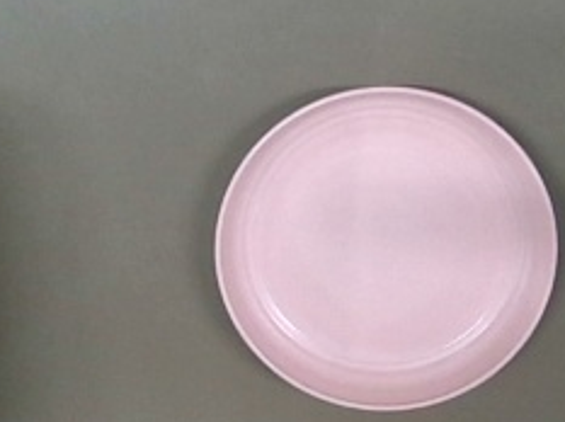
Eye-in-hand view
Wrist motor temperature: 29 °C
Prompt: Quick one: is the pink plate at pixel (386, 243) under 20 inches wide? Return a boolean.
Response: True

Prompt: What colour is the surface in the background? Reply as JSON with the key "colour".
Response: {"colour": "grey"}

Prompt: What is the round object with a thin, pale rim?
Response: A plate

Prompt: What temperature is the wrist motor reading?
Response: The wrist motor is reading 29 °C.

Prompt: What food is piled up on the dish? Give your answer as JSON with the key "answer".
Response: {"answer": "There is no food on the dish; it is empty."}

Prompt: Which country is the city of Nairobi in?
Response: Kenya

